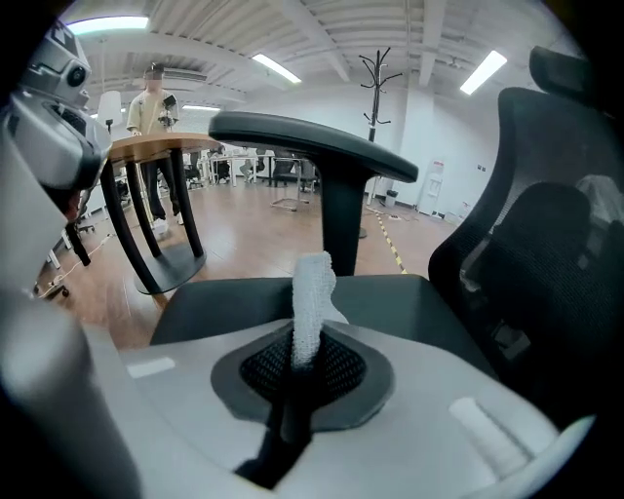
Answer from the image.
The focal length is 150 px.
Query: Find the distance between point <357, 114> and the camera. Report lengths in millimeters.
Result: In camera coordinates, point <357, 114> has a depth of 2457 millimeters.
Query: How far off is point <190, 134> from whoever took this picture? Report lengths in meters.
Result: The z-distance from the camera to point <190, 134> is 0.407 meters.
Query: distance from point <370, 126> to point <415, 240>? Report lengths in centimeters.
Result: As the crow flies, point <370, 126> to point <415, 240> is 131.1 centimeters.
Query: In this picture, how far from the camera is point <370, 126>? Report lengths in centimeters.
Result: The distance from the camera to point <370, 126> is 97.6 centimeters.
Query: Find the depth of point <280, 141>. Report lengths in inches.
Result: Point <280, 141> sits 4.4 inches from the camera.
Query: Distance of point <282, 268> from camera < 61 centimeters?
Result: No.
